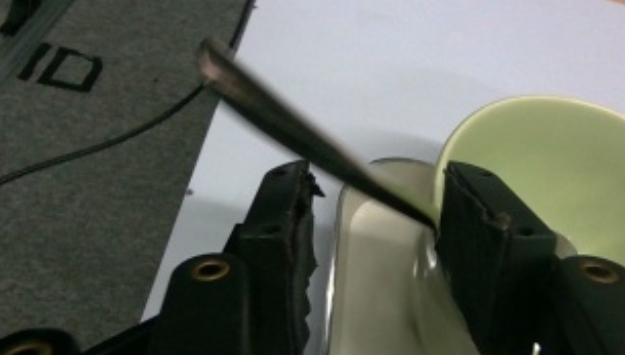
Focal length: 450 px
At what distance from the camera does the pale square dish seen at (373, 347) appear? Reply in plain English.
About 15.7 cm.
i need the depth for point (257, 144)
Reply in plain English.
It's roughly 19.9 cm from the lens.
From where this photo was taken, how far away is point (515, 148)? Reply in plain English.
I'd estimate 16.0 cm.
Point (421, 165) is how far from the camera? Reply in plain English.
About 18.7 cm from the camera.
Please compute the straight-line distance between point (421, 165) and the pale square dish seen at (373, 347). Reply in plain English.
My estimate is 7.7 cm.
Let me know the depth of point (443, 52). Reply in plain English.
I'd estimate 26.1 cm.
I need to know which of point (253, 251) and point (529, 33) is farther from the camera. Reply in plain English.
Point (529, 33), I'd say.
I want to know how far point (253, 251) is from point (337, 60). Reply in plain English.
It's about 18.0 cm.
